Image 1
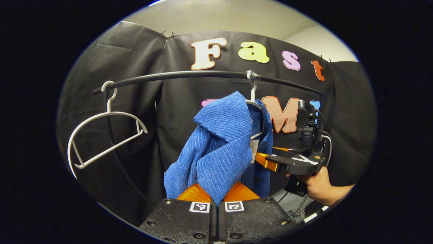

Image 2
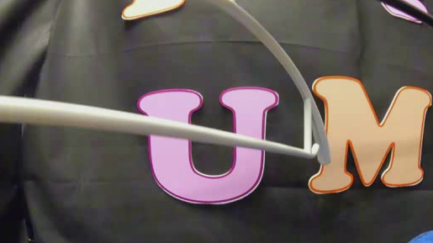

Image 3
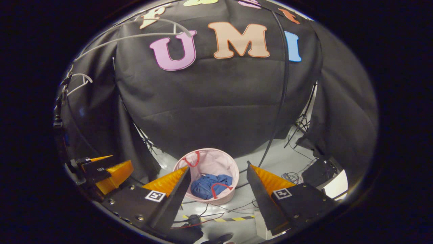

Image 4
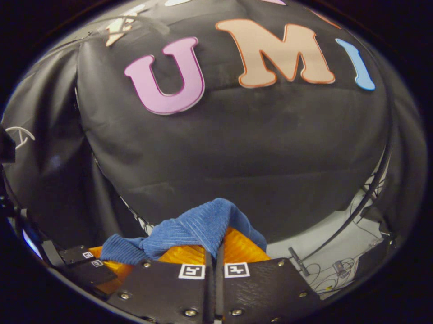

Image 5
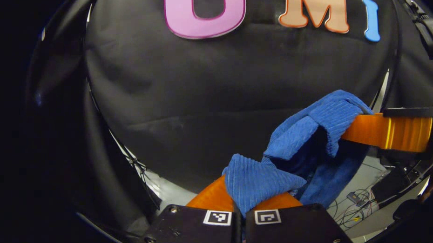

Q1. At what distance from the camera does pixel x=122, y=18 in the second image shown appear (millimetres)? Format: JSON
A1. {"value_mm": 653}

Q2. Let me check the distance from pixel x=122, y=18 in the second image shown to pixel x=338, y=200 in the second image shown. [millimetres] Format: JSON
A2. {"value_mm": 770}

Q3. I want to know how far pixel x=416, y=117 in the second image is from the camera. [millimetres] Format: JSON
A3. {"value_mm": 556}

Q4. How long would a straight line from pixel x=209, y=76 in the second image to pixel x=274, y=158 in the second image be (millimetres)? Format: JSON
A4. {"value_mm": 259}

